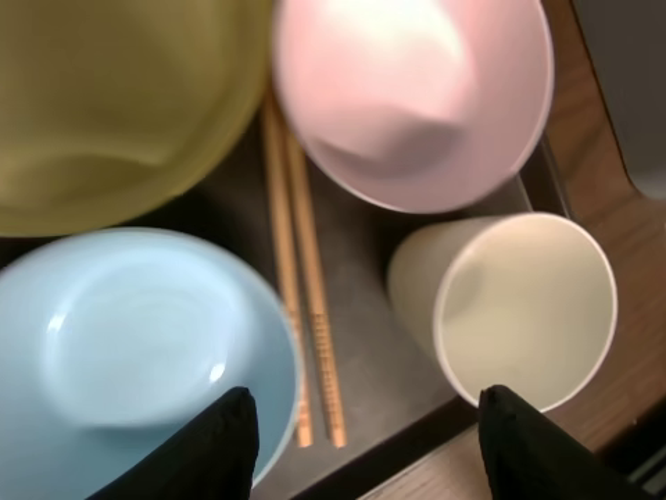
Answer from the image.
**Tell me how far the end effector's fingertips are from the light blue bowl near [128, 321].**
14.8 centimetres

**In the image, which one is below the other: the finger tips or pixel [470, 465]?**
pixel [470, 465]

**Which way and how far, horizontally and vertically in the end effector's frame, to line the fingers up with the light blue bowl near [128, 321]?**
left by 10.5 centimetres, down by 4.4 centimetres

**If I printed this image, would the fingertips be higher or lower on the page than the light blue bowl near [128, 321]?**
lower

